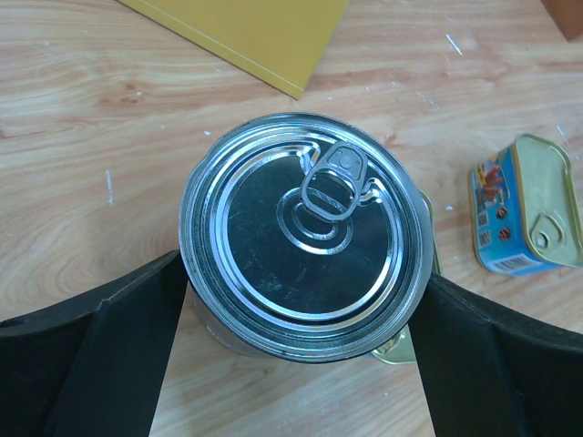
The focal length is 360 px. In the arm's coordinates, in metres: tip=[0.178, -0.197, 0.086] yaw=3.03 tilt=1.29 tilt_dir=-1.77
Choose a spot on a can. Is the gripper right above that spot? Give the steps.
Can: at (523, 199)
Going straight down, the gripper lands at: (295, 266)
Offset right in the picture ≈ 0.171 m
Offset up in the picture ≈ 0.071 m
Picture right, in the arm's axes = (cos(yaw), sin(yaw)) = (cos(3.03), sin(3.03)) = (-0.994, 0.111)
Picture up, in the arm's axes = (-sin(yaw), cos(yaw)) = (-0.111, -0.994)
Move = offset right · picture right + offset up · picture up = 0.171 · (-0.994, 0.111) + 0.071 · (-0.111, -0.994) = (-0.178, -0.052) m
Target = tip + move = (0.178, -0.197) + (-0.178, -0.052) = (0.000, -0.249) m
Length of the move = √((-0.178)² + (-0.052)²) = 0.185 m
Lined up (within 0.02 m)? 0.185 ≥ 0.02, so no
